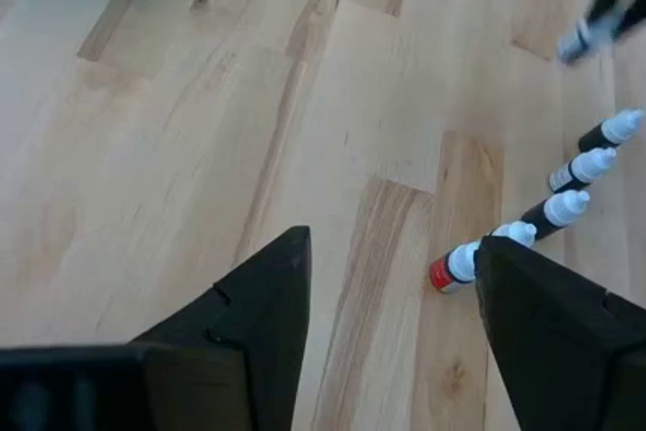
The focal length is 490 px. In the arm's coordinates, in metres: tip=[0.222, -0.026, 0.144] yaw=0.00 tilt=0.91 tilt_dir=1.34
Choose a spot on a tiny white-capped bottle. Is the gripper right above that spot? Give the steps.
Tiny white-capped bottle: pixel (592, 162)
Going straight down, the gripper lands at: (291, 354)
Error right in the picture ≈ 0.162 m
Error up in the picture ≈ 0.105 m
Picture right, in the arm's axes = (cos(yaw), sin(yaw)) = (cos(0.00), sin(0.00)) = (1.000, 0.000)
Picture up, in the arm's axes = (-sin(yaw), cos(yaw)) = (0.000, 1.000)
Move = error right × picture right + error up × picture up = 0.162 × (1.000, 0.000) + 0.105 × (0.000, 1.000) = (0.162, 0.105) m
Target = tip + move = (0.222, -0.026) + (0.162, 0.105) = (0.384, 0.079) m
Length of the move = √(0.162² + 0.105²) = 0.193 m
Lined up (within 0.02 m)? 0.193 ≥ 0.02, so no
